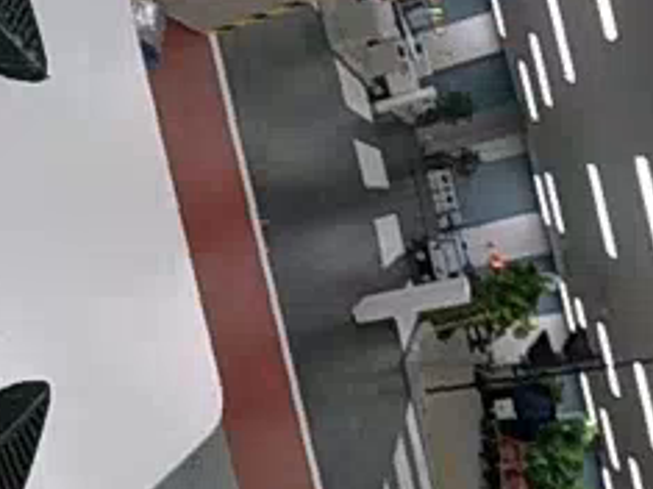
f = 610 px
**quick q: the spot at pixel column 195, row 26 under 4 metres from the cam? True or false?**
true

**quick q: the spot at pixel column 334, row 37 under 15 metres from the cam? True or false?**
true

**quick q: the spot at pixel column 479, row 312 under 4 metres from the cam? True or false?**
false

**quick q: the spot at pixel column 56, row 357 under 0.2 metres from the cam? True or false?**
false

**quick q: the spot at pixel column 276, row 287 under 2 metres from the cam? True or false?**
false

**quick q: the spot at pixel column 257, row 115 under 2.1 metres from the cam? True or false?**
false

